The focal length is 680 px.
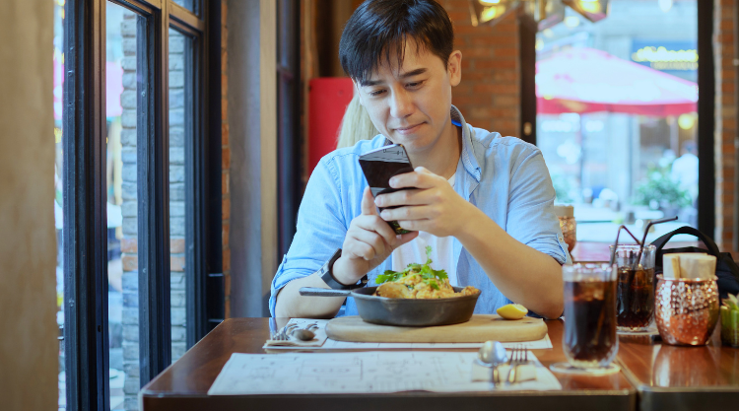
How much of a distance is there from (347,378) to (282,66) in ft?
8.48

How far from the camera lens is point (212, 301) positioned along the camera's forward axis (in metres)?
2.39

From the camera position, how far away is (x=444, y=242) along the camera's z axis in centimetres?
154

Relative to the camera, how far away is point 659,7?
5410 mm

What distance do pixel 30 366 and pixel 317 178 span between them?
0.76m

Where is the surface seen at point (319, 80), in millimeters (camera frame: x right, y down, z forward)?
(-274, -690, 3736)

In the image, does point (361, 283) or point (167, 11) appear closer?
point (361, 283)

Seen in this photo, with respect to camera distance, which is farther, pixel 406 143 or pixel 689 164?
pixel 689 164

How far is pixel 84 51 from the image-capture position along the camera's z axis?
1455mm

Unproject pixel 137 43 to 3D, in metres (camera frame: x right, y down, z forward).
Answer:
(-0.62, -0.43, 1.82)

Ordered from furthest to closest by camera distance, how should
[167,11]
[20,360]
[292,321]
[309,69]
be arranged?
[309,69] > [167,11] > [292,321] > [20,360]

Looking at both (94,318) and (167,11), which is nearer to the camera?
(94,318)

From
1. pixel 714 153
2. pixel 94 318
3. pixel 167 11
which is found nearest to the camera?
pixel 94 318

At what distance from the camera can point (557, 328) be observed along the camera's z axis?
121cm

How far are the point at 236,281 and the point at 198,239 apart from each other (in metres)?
0.30

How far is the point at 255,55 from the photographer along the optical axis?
8.16ft

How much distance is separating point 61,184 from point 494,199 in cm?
92

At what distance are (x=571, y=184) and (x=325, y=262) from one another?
4.53 meters

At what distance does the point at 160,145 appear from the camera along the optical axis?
1.89m

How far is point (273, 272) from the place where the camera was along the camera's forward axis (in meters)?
2.79

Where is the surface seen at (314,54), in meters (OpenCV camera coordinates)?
(-0.33, -0.92, 4.15)

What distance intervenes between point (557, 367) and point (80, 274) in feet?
3.34

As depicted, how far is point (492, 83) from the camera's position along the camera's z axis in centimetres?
493
